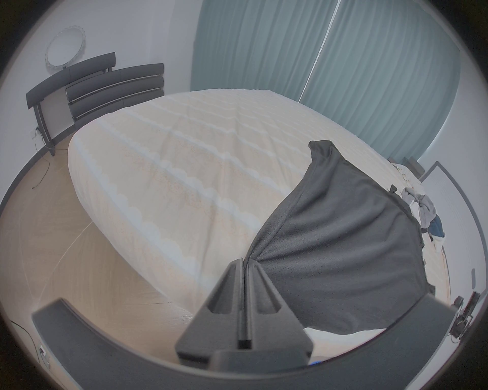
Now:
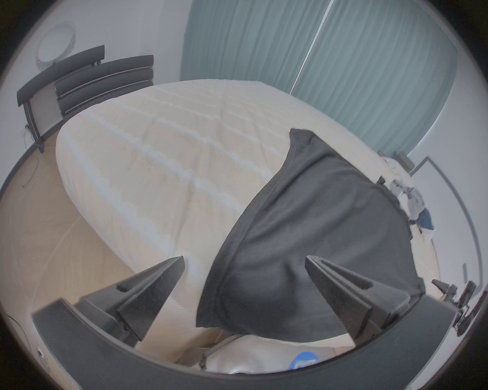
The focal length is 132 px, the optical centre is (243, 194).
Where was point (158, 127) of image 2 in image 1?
[175, 141]
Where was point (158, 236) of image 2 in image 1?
[183, 258]
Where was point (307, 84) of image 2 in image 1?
[316, 92]
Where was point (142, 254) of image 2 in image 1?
[166, 275]
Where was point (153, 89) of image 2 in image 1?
[166, 99]
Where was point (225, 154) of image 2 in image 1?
[244, 171]
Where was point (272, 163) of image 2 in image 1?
[291, 180]
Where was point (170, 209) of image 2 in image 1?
[194, 230]
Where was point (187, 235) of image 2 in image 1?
[212, 257]
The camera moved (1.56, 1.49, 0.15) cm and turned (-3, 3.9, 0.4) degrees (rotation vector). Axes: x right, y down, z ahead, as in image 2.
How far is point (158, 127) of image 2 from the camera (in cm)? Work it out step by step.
Same point in image 1: (175, 141)
Lens distortion: too large to triangulate
Depth by eye ~ 19.0 cm
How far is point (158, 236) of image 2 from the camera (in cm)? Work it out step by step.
Same point in image 1: (183, 258)
Lens distortion: too large to triangulate
Depth by eye ~ 10.5 cm
